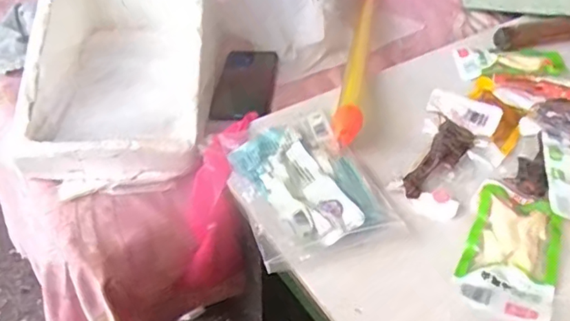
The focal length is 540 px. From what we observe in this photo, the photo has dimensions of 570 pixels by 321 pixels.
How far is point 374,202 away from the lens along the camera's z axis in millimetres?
528

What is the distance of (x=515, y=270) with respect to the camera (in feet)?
1.592

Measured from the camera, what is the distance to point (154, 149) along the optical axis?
60.9 cm

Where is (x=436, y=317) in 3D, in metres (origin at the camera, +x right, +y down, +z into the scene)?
(0.127, 0.132, 0.456)

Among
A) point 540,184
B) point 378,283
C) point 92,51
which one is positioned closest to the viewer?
point 378,283

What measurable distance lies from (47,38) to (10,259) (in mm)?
551

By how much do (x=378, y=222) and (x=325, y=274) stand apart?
0.075 metres

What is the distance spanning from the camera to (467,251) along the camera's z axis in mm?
504

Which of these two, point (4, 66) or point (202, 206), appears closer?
point (202, 206)

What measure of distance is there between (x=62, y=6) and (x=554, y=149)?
643 millimetres

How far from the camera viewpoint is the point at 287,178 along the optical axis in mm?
542

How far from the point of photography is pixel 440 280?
1.576 ft

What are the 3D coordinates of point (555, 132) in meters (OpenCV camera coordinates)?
(0.301, -0.031, 0.605)

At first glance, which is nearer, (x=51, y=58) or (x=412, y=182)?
(x=412, y=182)

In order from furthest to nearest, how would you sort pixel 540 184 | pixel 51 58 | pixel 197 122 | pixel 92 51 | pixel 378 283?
pixel 92 51 > pixel 51 58 > pixel 197 122 > pixel 540 184 > pixel 378 283

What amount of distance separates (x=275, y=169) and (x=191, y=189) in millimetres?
108

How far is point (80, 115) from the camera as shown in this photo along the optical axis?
2.186 ft

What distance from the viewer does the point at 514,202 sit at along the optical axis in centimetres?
54.0

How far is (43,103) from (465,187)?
49.7 centimetres

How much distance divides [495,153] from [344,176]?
18.2cm

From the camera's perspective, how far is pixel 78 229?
58.7 cm

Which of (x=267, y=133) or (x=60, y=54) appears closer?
(x=267, y=133)

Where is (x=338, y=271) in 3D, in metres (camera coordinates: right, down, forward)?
(0.048, 0.099, 0.486)
